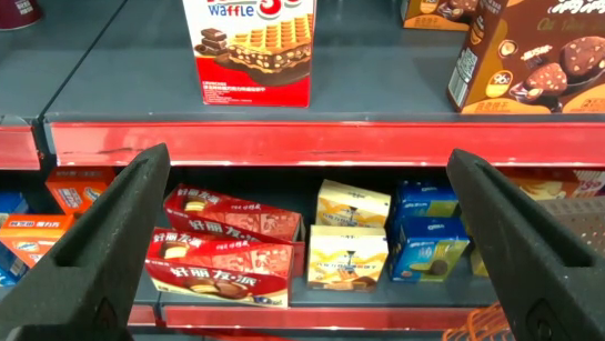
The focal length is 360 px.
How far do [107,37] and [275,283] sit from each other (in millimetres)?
429

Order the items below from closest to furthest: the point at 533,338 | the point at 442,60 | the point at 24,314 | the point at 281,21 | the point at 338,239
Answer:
the point at 24,314
the point at 533,338
the point at 281,21
the point at 442,60
the point at 338,239

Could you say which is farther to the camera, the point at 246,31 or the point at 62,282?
the point at 246,31

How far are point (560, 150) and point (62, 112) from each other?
49.9 cm

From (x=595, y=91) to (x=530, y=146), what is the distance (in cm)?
7.4

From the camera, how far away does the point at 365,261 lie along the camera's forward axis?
619mm

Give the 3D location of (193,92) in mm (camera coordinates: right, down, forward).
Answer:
(-114, -81, 371)

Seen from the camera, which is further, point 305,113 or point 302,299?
point 302,299

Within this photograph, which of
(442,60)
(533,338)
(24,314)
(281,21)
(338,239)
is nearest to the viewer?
(24,314)

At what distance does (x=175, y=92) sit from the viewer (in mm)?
369

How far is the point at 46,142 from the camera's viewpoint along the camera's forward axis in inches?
13.82

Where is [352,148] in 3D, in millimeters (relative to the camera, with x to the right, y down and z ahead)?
(48, -23, 368)

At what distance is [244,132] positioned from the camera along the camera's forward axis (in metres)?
0.35

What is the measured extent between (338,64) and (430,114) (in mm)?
121

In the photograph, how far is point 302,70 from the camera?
33.8cm

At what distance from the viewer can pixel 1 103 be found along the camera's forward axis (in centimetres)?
35.0

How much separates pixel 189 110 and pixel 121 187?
10.69 inches

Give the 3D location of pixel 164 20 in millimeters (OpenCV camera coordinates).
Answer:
(-187, -203, 478)

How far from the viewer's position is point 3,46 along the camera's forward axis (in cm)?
43.1

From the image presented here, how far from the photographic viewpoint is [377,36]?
471mm

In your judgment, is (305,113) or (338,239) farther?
(338,239)

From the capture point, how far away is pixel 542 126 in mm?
361

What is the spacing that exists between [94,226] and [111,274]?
0.043 feet
